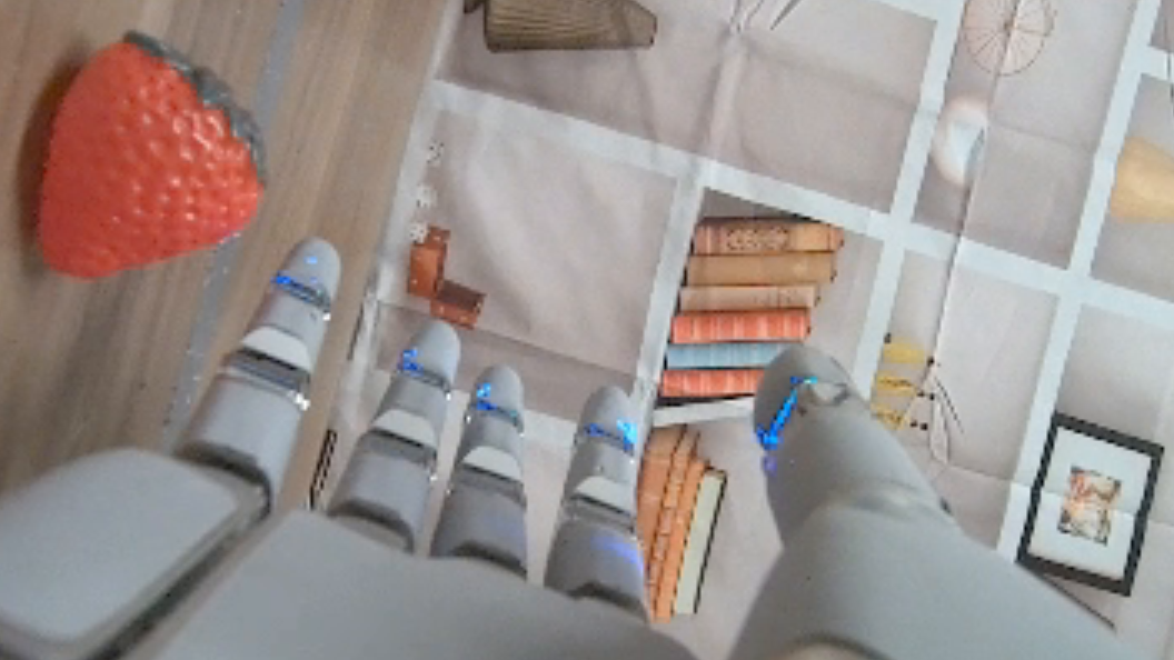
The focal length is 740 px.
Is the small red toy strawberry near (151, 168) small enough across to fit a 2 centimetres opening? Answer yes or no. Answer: No
